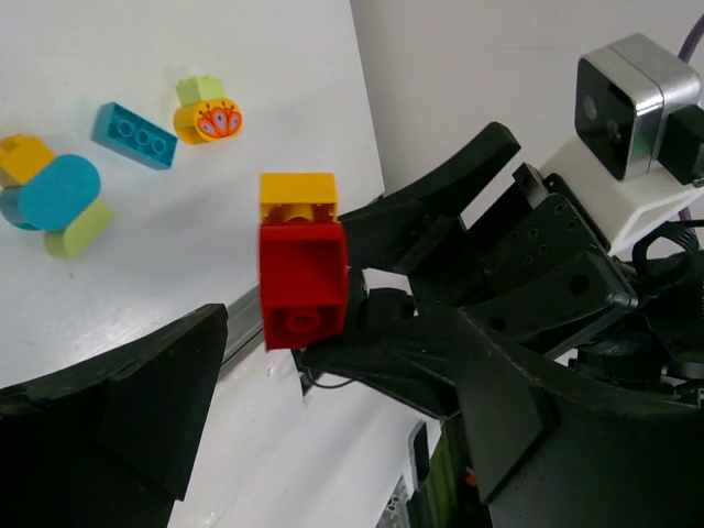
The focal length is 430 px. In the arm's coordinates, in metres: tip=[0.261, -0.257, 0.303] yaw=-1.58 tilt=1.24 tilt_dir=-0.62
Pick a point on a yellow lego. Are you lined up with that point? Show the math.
Yellow lego: pixel (25, 154)
Where the gripper would land if lowered vertically: (306, 314)
Offset right in the image ~ 0.007 m (measured in the arm's xy plane; from this camera angle, the point appears left of the landing spot)
Offset up in the image ~ 0.092 m
Image right, in the arm's axes = (cos(yaw), sin(yaw)) = (cos(-1.58), sin(-1.58)) = (-0.009, -1.000)
Image up, in the arm's axes = (-sin(yaw), cos(yaw)) = (1.000, -0.009)
Move = offset right * image right + offset up * image up = 0.007 * (-0.009, -1.000) + 0.092 * (1.000, -0.009) = (0.092, -0.008) m
Goal = tip + move = (0.261, -0.257) + (0.092, -0.008) = (0.353, -0.265) m
Length of the move = sqrt(0.092**2 + (-0.008)**2) = 0.092 m
Lined up (within 0.02 m)? 0.092 >= 0.02, so no
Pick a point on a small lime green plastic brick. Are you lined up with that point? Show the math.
Small lime green plastic brick: pixel (199, 88)
Where the gripper would land if lowered vertically: (306, 314)
Offset right in the image ~ 0.146 m (measured in the arm's xy plane; from this camera angle, the point appears left of the landing spot)
Offset up in the image ~ 0.187 m
Image right, in the arm's axes = (cos(yaw), sin(yaw)) = (cos(-1.58), sin(-1.58)) = (-0.009, -1.000)
Image up, in the arm's axes = (-sin(yaw), cos(yaw)) = (1.000, -0.009)
Move = offset right * image right + offset up * image up = 0.146 * (-0.009, -1.000) + 0.187 * (1.000, -0.009) = (0.186, -0.148) m
Goal = tip + move = (0.261, -0.257) + (0.186, -0.148) = (0.447, -0.405) m
Length of the move = sqrt(0.186**2 + (-0.148)**2) = 0.238 m
Lined up (within 0.02 m)? 0.238 >= 0.02, so no
